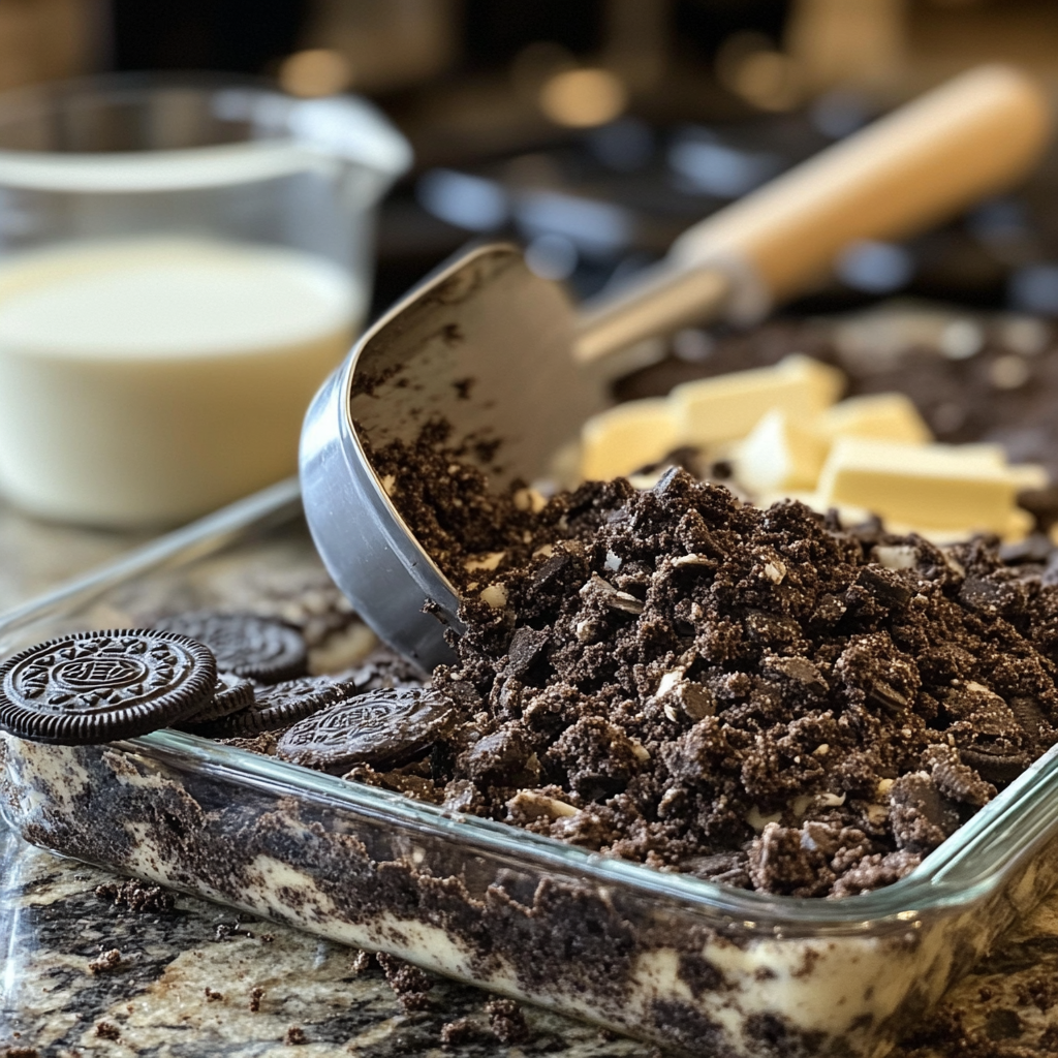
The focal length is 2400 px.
Q1. How long is the butter cube near <920, 484> in reality? Measure in inches.
A1. 2.0

Q2. Quick one: depth of the whole oreo cookie near <367, 729>? Measure in inches.
A2. 19.7

Q3. The butter cube near <920, 484> width? Measure in inches.
A3. 0.8

Q4. How far is the butter cube near <920, 484> from where the picture was taken? Measure in inches.
A4. 25.2

